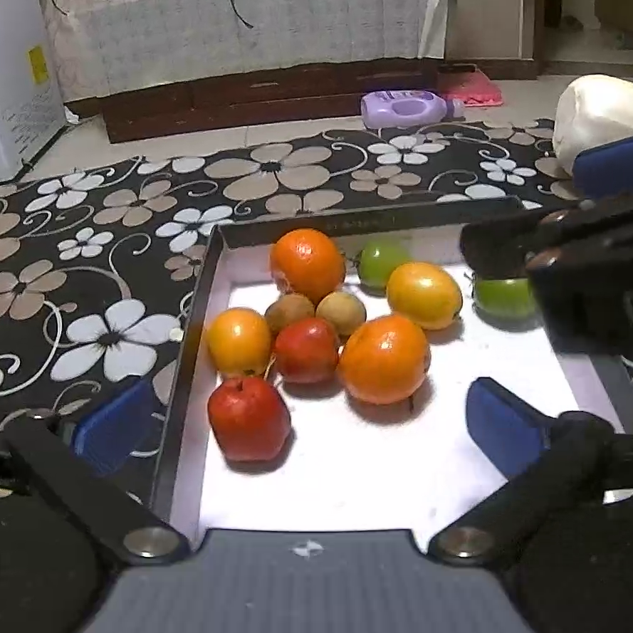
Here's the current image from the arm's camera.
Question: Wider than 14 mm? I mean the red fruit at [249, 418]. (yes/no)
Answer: yes

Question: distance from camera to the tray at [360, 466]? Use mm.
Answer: 209 mm

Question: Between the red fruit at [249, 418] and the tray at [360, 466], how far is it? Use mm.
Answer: 51 mm

